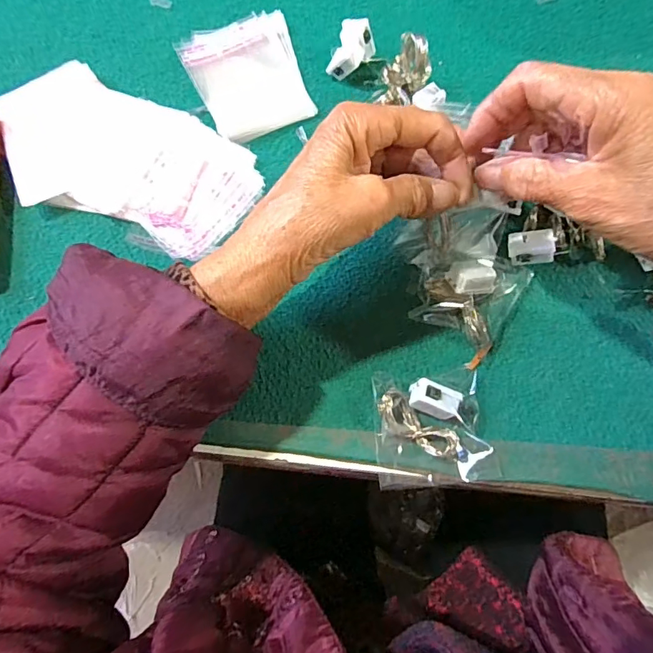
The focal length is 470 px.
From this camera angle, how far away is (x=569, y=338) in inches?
11.79

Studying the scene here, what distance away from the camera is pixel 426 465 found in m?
0.28

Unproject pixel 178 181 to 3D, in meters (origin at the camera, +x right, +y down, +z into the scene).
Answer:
(-0.101, -0.099, 0.322)

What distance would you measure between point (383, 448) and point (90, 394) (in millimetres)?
159

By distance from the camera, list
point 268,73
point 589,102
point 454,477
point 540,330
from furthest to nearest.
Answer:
point 268,73 > point 540,330 > point 454,477 > point 589,102

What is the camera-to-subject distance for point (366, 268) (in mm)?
312

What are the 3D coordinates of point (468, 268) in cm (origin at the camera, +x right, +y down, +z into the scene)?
(8.7, -3.6, 28.9)

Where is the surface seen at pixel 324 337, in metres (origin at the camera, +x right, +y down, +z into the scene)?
(-0.001, 0.007, 0.298)

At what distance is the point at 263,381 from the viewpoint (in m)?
0.29

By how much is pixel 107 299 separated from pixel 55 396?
0.05 m

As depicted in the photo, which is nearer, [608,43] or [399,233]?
[399,233]

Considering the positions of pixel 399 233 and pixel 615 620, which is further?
pixel 399 233

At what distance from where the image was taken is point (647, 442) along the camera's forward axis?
0.28 meters

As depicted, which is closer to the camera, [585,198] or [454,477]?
[585,198]

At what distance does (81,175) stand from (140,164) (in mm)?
41

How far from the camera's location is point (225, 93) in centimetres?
34.5

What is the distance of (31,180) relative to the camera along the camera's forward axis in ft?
1.04

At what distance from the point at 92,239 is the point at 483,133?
0.25m

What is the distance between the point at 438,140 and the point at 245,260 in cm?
11.1

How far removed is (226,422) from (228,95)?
9.25 inches

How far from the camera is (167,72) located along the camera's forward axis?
1.156 ft

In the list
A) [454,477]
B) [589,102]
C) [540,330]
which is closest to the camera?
[589,102]

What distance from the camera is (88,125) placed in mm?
332
